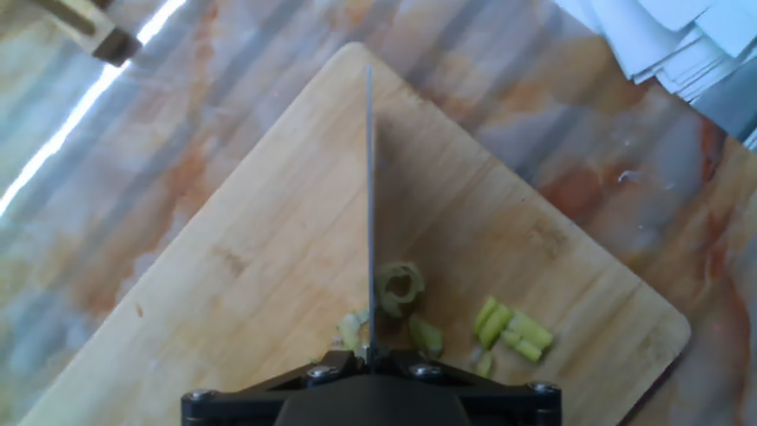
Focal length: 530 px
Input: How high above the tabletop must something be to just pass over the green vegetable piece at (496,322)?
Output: It reaches 2.2 cm.
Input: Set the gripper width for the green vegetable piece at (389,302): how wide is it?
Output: That'd be about 2.3 cm.
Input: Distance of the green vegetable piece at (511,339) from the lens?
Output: Close to 26.9 cm.
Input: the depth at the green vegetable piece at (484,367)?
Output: Depth: 27.2 cm.
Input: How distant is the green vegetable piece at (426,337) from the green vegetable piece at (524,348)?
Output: ~4.9 cm
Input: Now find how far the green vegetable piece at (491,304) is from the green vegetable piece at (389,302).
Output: Just about 5.2 cm.
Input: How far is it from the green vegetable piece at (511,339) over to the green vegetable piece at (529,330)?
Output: About 1.0 cm apart.
